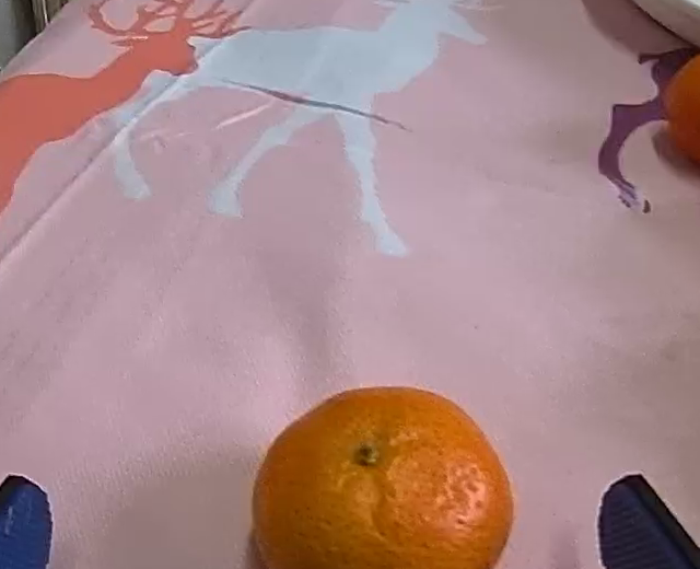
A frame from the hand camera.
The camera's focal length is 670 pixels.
### depth from camera for point (517, 344)
I need it in m. Roughly is fine. Leave out the unit.
0.17

### depth from camera for point (531, 89)
I need it in m. Roughly is fine. Leave out the unit.
0.26

### depth from camera for point (365, 344)
I need it in m. Roughly is fine. Leave out the unit.
0.17

### depth from camera for point (46, 3)
I need it in m. Roughly is fine. Leave out the unit.
1.31

### depth from camera for point (247, 148)
I need it in m. Roughly is fine. Leave out the unit.
0.23

### depth from camera for point (555, 94)
I need it in m. Roughly is fine. Leave out the unit.
0.26

### For this image, determine the depth of point (270, 490). I need it in m. Roughly is fine. Leave out the unit.
0.11

